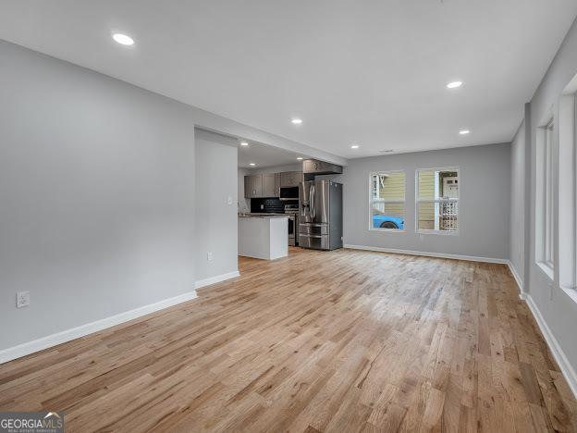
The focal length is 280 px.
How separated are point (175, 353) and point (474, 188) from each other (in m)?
6.29

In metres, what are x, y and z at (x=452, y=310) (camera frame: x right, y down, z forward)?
(1.84, 1.05, 3.09)

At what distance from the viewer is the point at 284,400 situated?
5.43ft

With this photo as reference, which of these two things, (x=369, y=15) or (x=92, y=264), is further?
(x=92, y=264)

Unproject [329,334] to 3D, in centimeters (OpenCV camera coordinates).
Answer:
(38, 108, 251)

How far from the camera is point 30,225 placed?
2223 millimetres

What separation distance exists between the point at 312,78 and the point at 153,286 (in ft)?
9.22

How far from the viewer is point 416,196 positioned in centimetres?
652

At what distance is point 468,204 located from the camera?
19.4 feet

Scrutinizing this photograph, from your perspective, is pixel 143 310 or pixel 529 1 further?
pixel 143 310

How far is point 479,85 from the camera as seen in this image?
2.90m

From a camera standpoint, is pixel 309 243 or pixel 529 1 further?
pixel 309 243

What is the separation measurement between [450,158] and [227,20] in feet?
19.0

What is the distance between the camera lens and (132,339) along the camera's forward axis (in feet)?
8.07

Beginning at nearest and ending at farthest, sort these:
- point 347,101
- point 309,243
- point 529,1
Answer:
point 529,1 < point 347,101 < point 309,243

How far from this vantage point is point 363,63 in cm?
245

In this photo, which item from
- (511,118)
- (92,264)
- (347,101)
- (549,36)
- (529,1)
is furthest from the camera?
(511,118)

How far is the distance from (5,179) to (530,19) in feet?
13.0

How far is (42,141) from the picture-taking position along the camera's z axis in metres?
2.28

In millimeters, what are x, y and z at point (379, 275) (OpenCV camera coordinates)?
(1531, 987, 4625)

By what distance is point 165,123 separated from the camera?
3.17 meters

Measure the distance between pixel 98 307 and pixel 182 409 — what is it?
1.61 m

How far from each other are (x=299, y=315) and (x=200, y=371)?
1.25 metres
